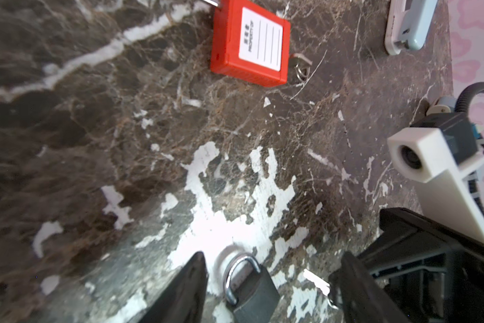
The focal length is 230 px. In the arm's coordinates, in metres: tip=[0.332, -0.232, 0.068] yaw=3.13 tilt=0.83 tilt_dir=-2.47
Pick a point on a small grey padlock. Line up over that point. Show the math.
Small grey padlock: at (251, 303)
Where the gripper would land: (207, 227)
Error right in the image ≈ 0.026 m
Error up in the image ≈ -0.048 m
Image right, in the arm's axes = (cos(yaw), sin(yaw)) = (cos(3.13), sin(3.13)) = (-1.000, 0.012)
Image up, in the arm's axes = (-sin(yaw), cos(yaw)) = (-0.012, -1.000)
Move = error right · image right + error up · image up = 0.026 · (-1.000, 0.012) + (-0.048) · (-0.012, -1.000) = (-0.025, 0.048) m
Target = tip + move = (0.332, -0.232) + (-0.025, 0.048) = (0.307, -0.184) m
Length of the move = √((-0.025)² + 0.048²) = 0.054 m
Already lined up (within 0.02 m)? 0.054 ≥ 0.02, so no
